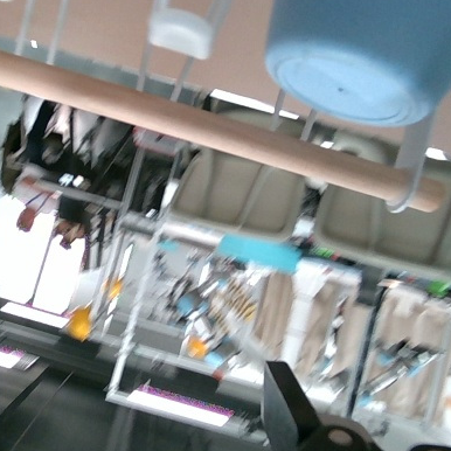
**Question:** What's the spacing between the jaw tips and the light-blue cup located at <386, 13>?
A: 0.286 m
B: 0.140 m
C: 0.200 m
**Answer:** B: 0.140 m

